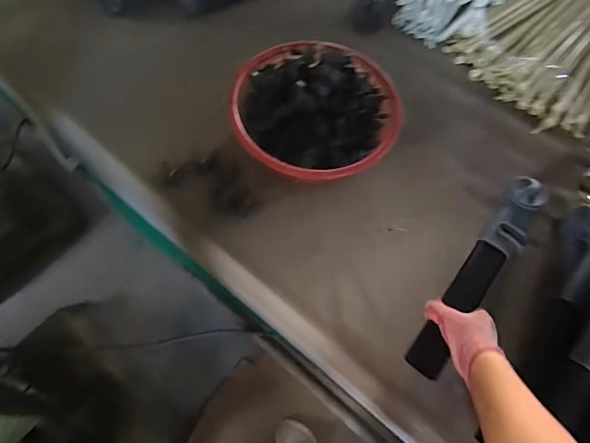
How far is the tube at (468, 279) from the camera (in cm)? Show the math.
Edge pixels: (539, 181), (419, 372)
Real size ~ 35.4 cm
Size in the image = sqrt((539 - 419)**2 + (372 - 181)**2) = 226 px
Focal length ~ 420 px
Distance = focal length * real size / size in the image = 420 * 35.4 / 226 = 65.8 cm
